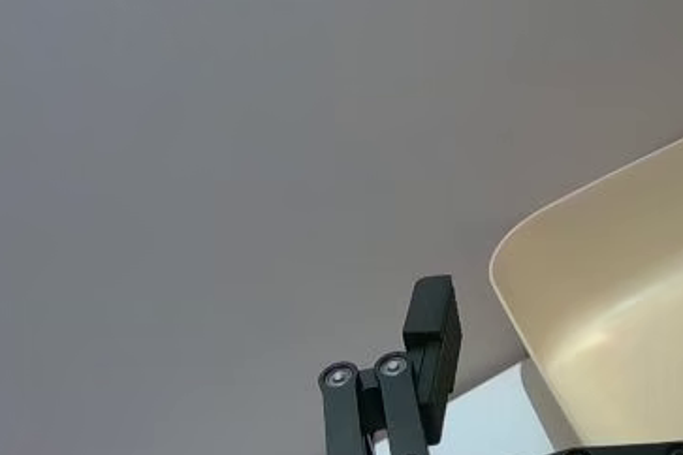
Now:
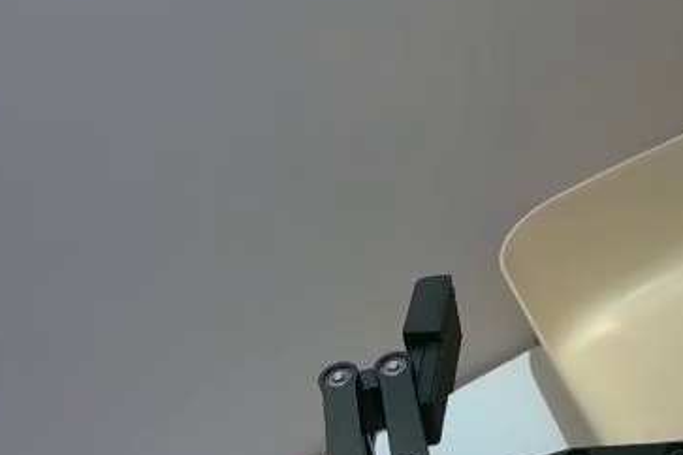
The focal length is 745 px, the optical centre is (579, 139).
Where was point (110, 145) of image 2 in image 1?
[90, 161]
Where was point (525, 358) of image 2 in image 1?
[516, 370]
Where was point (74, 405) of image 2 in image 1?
[55, 425]
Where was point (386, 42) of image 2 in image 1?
[371, 53]
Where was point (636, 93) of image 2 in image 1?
[625, 101]
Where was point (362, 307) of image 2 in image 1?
[349, 321]
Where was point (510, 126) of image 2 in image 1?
[498, 137]
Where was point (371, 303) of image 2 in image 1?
[359, 317]
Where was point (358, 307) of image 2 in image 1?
[345, 321]
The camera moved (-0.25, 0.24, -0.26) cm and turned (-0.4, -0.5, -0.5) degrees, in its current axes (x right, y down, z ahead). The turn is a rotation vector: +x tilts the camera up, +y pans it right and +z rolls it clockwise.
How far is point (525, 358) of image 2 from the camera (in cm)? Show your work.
Match in image 1: (516, 370)
Lens distortion: small
Corrected for the turn = (516, 370) rotated by (0.4, 0.5, 0.5) degrees = (521, 364)
Parallax in y = 364 - 358 = 6 px, too small to triangulate
Depth ~ 42.5 cm
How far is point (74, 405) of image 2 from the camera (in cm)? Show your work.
Match in image 1: (55, 425)
Lens distortion: too large to triangulate
Depth ~ 33.1 cm
